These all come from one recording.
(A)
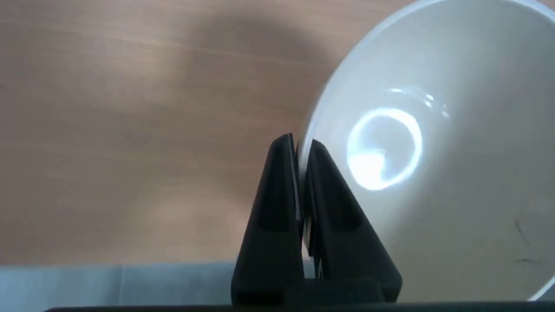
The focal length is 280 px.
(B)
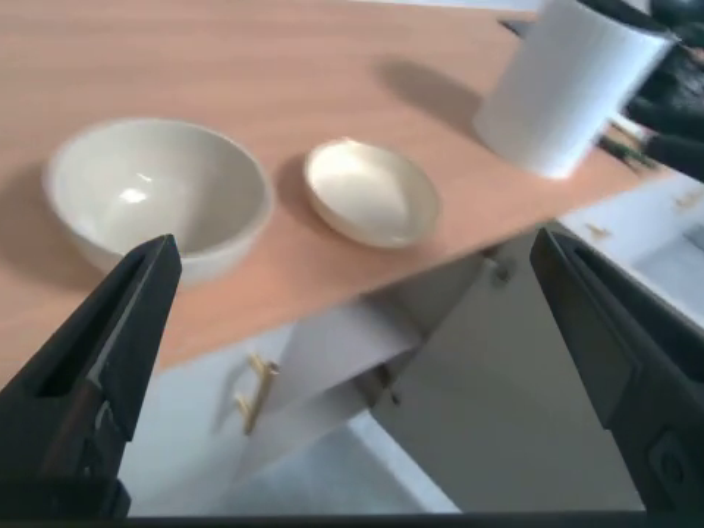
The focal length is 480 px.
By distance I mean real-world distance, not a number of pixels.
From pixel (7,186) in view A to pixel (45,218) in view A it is 1.1 inches.
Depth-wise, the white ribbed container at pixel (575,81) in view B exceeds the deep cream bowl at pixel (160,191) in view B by 5.9 inches.
